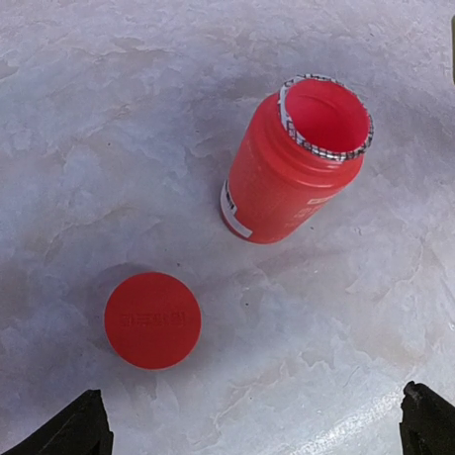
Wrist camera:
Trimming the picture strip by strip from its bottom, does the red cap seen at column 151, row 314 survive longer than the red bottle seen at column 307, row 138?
No
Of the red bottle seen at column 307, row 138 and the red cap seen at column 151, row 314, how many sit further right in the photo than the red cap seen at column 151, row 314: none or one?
One
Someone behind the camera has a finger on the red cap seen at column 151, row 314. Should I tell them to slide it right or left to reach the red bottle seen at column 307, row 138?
Right
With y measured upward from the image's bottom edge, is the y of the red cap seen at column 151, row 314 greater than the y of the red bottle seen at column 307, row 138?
No
